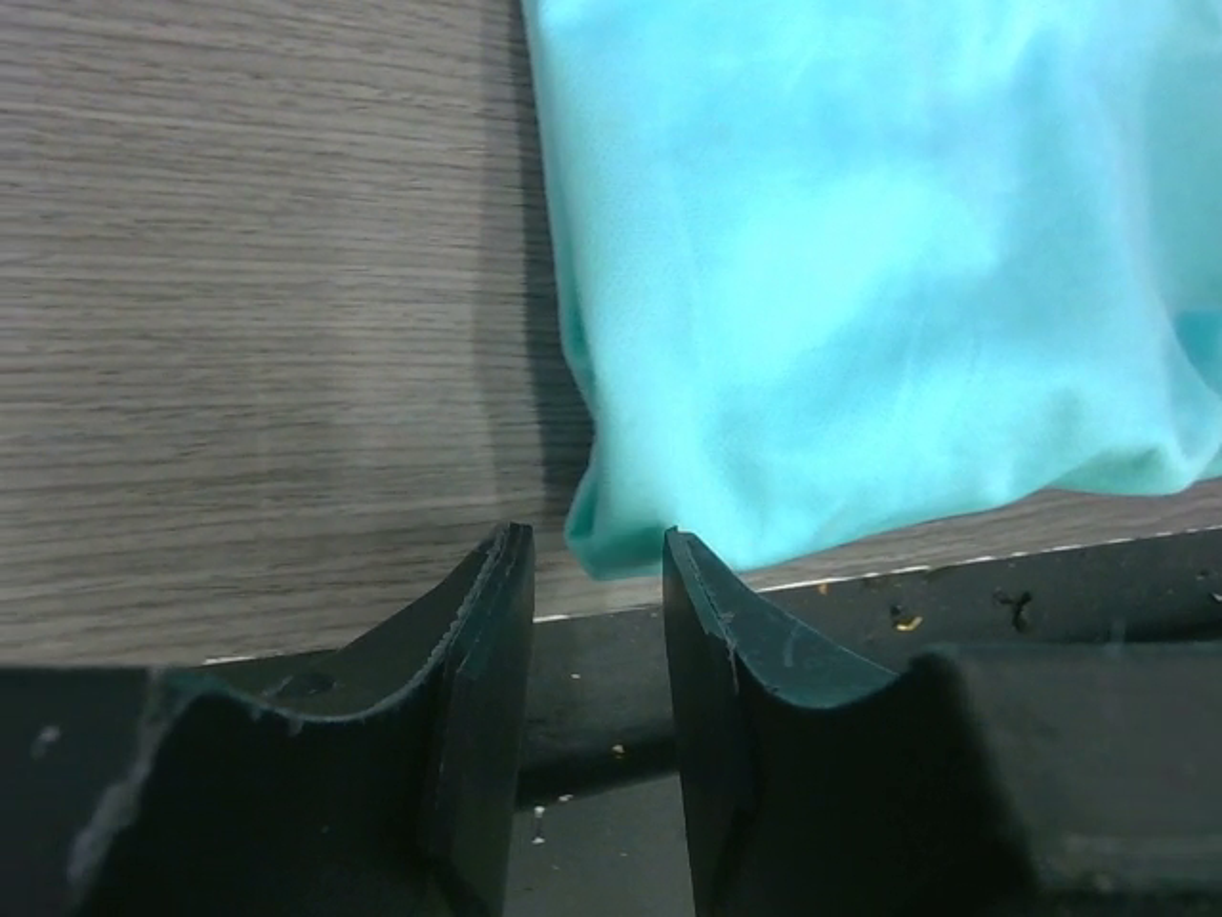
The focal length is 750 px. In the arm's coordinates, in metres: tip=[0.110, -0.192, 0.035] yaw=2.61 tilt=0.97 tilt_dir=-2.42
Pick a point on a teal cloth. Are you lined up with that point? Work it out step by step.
Teal cloth: pixel (888, 249)
Going straight down, the gripper lands at: (584, 552)
Error right in the picture ≈ 0.072 m
Error up in the picture ≈ 0.069 m
Picture right, in the arm's axes = (cos(yaw), sin(yaw)) = (cos(2.61), sin(2.61)) = (-0.862, 0.507)
Picture up, in the arm's axes = (-sin(yaw), cos(yaw)) = (-0.507, -0.862)
Move = error right · picture right + error up · picture up = 0.072 · (-0.862, 0.507) + 0.069 · (-0.507, -0.862) = (-0.097, -0.023) m
Target = tip + move = (0.110, -0.192) + (-0.097, -0.023) = (0.013, -0.215) m
Length of the move = √((-0.097)² + (-0.023)²) = 0.100 m
Lined up (within 0.02 m)? 0.100 ≥ 0.02, so no
